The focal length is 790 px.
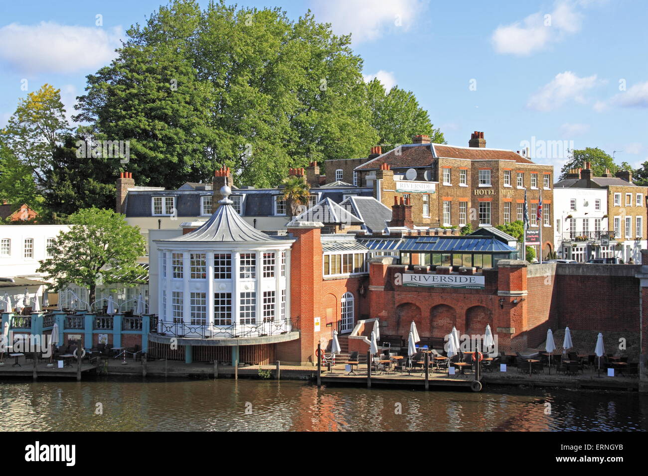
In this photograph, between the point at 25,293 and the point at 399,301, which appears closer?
the point at 399,301

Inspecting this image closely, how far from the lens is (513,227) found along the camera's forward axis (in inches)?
2608

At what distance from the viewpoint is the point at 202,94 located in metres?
75.4

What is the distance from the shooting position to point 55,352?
44844 millimetres

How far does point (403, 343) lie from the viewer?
45562 mm

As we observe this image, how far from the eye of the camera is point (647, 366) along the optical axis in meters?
38.9

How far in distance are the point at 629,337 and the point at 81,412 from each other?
29.8 m

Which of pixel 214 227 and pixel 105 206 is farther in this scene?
pixel 105 206

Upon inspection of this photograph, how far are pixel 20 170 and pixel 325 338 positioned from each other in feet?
140

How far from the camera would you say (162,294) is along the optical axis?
4344 centimetres

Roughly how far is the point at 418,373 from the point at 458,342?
3.27 m

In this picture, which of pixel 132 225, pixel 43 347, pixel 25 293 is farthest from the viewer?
pixel 132 225

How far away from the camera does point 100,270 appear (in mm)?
50281

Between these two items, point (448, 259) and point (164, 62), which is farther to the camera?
point (164, 62)

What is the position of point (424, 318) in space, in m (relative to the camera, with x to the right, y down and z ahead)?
(5.90, 4.73, 46.22)

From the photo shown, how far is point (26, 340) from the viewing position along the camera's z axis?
46.1 metres

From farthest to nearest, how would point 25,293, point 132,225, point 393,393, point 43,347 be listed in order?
point 132,225, point 25,293, point 43,347, point 393,393

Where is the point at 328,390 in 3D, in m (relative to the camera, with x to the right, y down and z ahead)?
(0.24, 7.66, 39.62)

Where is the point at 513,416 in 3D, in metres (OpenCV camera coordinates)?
(8.30, 7.82, 34.56)

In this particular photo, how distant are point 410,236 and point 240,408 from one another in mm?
18288

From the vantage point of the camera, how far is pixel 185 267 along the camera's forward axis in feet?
138

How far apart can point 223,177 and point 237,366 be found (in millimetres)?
27093

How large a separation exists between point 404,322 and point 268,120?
3625 cm
